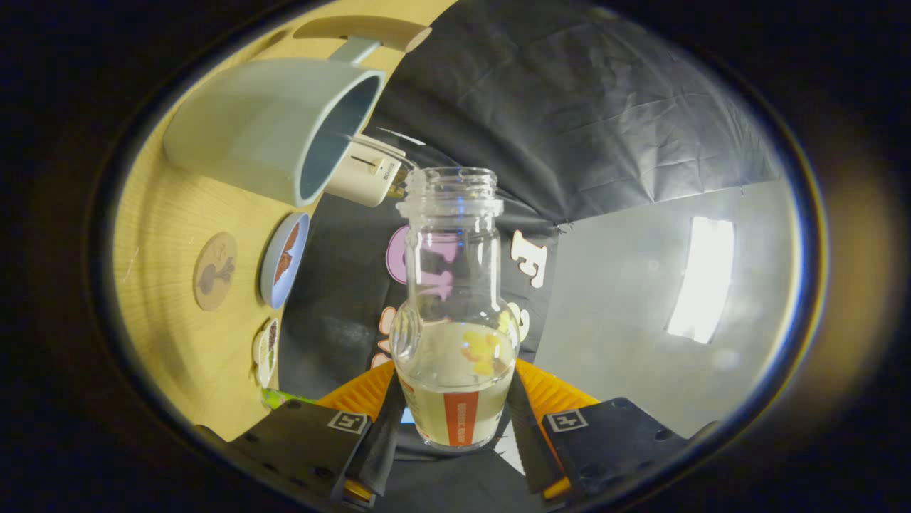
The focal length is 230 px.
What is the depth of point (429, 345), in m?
0.090
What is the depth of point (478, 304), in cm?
9.3
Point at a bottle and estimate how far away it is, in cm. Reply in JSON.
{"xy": [453, 335], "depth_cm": 8.9}
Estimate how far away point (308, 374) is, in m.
0.581
